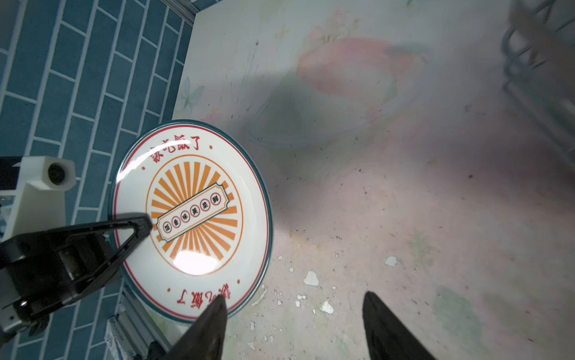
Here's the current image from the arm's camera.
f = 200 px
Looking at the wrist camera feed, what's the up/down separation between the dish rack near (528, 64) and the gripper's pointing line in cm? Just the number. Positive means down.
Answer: -10.0
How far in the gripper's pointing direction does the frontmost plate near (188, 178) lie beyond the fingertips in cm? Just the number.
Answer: 11.6
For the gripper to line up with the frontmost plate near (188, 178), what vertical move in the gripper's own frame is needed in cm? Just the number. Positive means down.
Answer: -0.9
